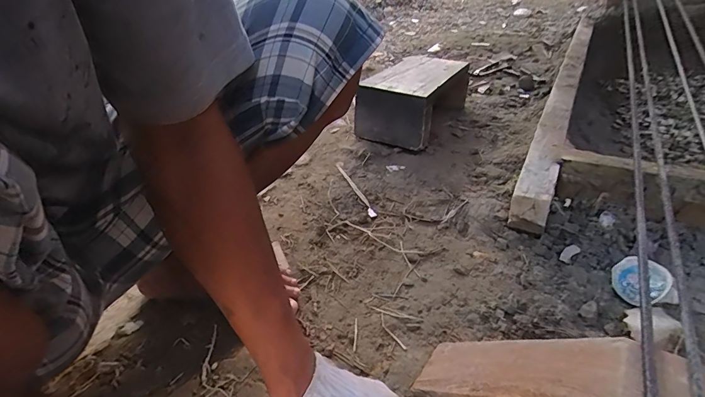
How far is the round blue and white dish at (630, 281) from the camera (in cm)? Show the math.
Edge pixels: (611, 281), (673, 281)
True span ≈ 9.6 cm
Apparent span = 673 − 611 = 62 px
Focal length ≈ 380 px
Depth = focal length × true span / apparent span = 380 × 9.6 / 62 = 58.8 cm
